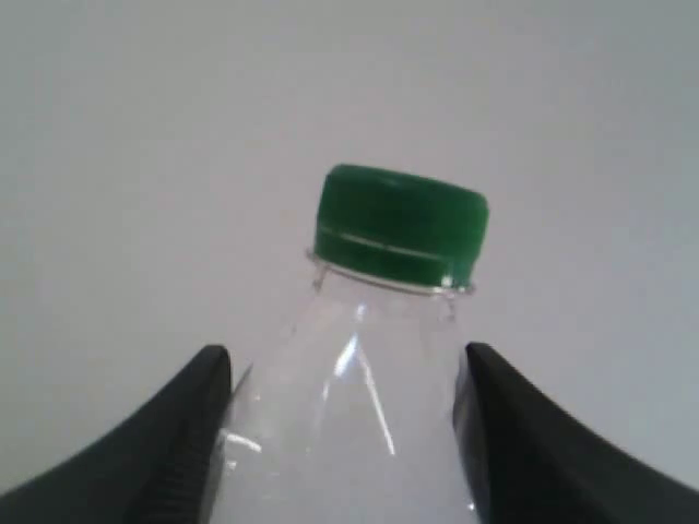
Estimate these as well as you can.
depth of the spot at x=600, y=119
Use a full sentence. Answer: By my estimate, the spot at x=600, y=119 is 35.0 cm from the camera.
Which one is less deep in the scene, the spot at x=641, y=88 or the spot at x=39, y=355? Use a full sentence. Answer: Between the spot at x=641, y=88 and the spot at x=39, y=355, the one that comes first in depth is the spot at x=641, y=88.
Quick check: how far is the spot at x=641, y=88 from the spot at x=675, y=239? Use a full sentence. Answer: Between the spot at x=641, y=88 and the spot at x=675, y=239, the distance is 9.9 cm.
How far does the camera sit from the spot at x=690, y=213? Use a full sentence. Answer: The distance from the camera to the spot at x=690, y=213 is 34.8 cm.
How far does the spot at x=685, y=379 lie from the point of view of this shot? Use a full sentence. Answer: The spot at x=685, y=379 appears at a camera distance of 35.9 cm.
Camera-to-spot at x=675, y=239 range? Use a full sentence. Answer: Relative to the camera, the spot at x=675, y=239 sits at a depth of 35.1 cm.
